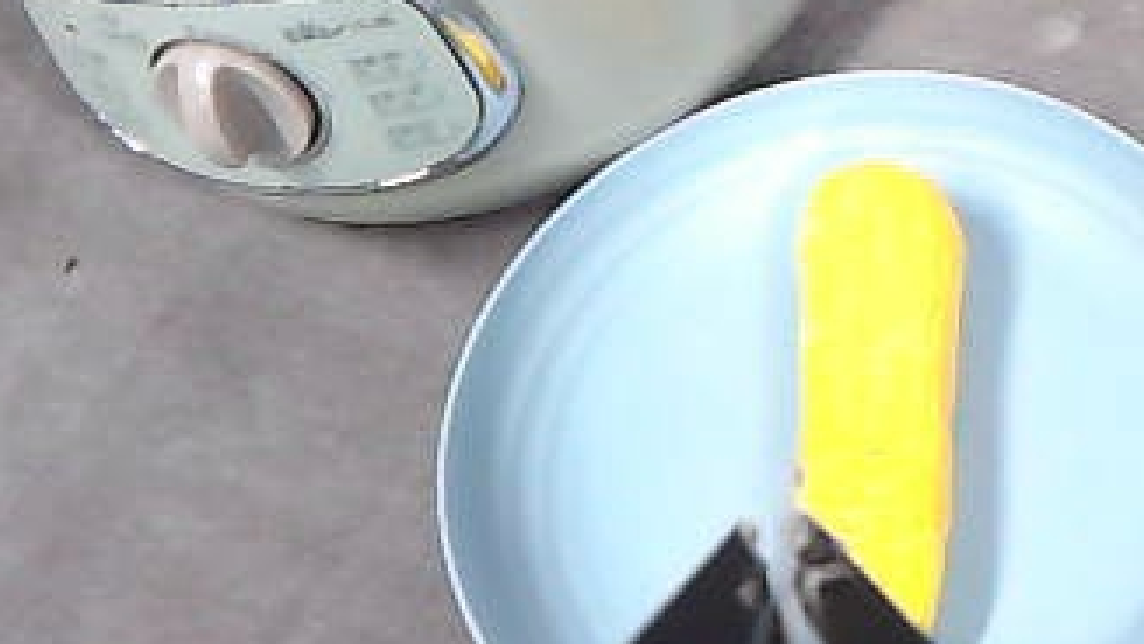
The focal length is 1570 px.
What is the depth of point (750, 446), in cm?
39.1
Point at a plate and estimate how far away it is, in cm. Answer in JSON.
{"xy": [617, 428], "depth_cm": 40.0}
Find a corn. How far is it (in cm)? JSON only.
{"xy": [879, 236], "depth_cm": 37.5}
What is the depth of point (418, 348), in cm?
43.3
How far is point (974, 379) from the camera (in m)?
0.389
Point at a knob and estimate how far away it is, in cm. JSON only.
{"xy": [236, 103], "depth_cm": 37.3}
